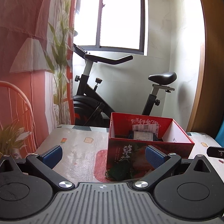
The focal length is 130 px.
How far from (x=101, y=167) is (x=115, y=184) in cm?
41.0

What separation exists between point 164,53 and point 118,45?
51.6 cm

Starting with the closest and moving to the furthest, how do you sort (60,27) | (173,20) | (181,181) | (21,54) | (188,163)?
(181,181)
(188,163)
(21,54)
(60,27)
(173,20)

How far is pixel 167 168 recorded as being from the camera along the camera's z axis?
0.242ft

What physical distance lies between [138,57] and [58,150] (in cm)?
129.8

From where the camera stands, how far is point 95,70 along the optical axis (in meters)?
1.27

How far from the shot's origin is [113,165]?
422 millimetres

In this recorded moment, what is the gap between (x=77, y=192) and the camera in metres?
0.05

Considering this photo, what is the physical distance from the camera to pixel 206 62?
2.089 feet

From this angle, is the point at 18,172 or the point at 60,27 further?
the point at 60,27

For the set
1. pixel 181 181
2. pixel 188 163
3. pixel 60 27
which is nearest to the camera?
pixel 181 181

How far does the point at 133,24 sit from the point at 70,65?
989mm

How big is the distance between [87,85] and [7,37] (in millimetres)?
825

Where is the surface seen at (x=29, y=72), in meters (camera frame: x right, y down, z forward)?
(-0.288, -0.144, 0.372)

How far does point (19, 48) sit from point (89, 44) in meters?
1.19

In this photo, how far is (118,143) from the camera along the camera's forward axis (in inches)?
15.35

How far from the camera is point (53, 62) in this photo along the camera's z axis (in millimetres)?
572

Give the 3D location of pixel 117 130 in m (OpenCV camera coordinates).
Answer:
(0.030, 0.088, 0.621)

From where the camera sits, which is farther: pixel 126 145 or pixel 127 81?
pixel 127 81

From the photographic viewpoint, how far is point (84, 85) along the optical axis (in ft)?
3.38

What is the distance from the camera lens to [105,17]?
119.6cm

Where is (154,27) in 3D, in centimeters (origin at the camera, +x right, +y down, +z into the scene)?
(46.4, -90.2, 111.0)

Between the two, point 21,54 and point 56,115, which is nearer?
point 21,54
